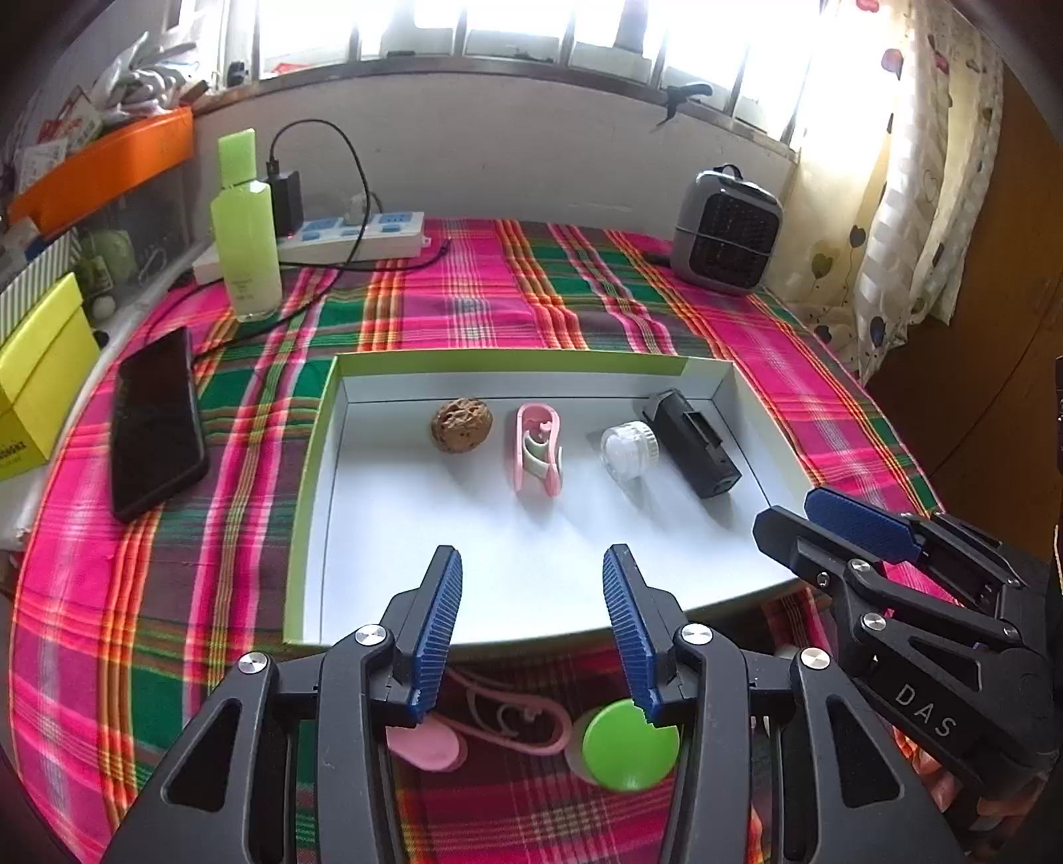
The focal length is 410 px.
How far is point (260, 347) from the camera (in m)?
0.240
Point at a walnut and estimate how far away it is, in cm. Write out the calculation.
Pixel: (461, 425)
Edges: (433, 439), (490, 411)
Span in pixels = √((490 − 433)² + (439 − 411)²) = 64 px
Physical span ≈ 3.0 cm
Depth = focal length × physical span / span in pixels = 410 × 3.0 / 64 = 19.2 cm
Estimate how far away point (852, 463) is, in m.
0.250
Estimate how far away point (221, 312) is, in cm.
26.5
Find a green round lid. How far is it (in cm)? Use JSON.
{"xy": [628, 748], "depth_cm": 10.2}
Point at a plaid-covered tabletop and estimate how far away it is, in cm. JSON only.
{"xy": [464, 312], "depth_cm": 28.4}
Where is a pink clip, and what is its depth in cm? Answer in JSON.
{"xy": [537, 458], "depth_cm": 19.8}
